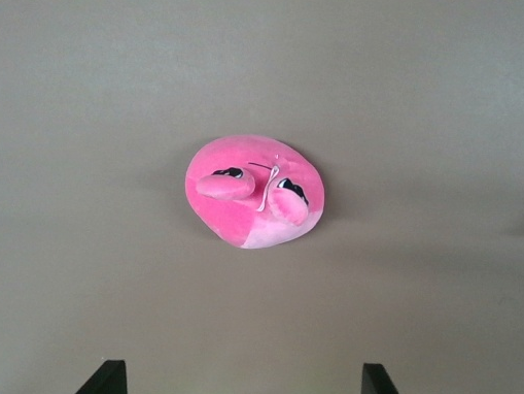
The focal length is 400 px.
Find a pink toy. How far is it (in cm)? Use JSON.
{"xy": [253, 189], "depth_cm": 43.6}
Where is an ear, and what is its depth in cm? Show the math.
Location: (233, 184)
Endpoints: (196, 183), (254, 183)
Size in the image = 254 − 196 = 58 px
Actual size ≈ 6.6 cm
Distance = focal length × actual size / size in the image = 400 × 6.6 / 58 = 45.5 cm
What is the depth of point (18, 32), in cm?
57.0
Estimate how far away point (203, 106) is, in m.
0.577
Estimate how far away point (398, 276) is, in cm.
62.3
